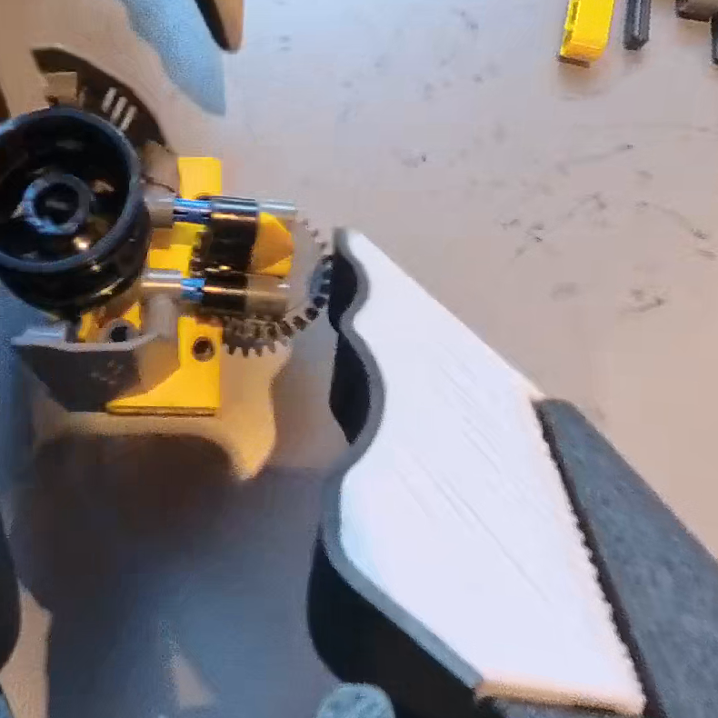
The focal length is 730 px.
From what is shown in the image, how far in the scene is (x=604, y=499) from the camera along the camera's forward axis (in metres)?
0.090

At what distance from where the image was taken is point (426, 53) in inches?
7.62

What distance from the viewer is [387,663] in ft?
0.242

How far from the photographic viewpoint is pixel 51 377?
0.416ft

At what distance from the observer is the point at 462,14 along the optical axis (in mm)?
199

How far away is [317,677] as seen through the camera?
15.0 centimetres

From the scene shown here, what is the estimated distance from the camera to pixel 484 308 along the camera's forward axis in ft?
0.584

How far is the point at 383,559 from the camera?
0.077m
